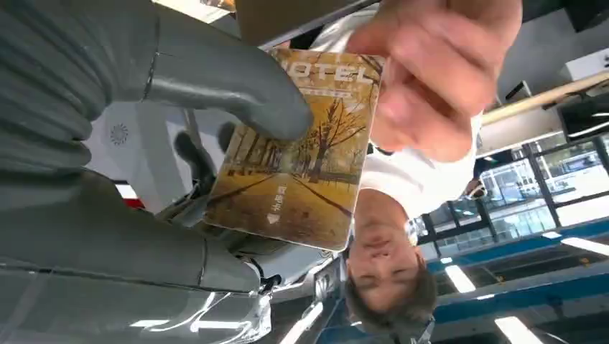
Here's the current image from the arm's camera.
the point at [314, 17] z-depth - 17.3 centimetres
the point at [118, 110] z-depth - 130.5 centimetres
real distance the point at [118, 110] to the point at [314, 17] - 139.4 centimetres
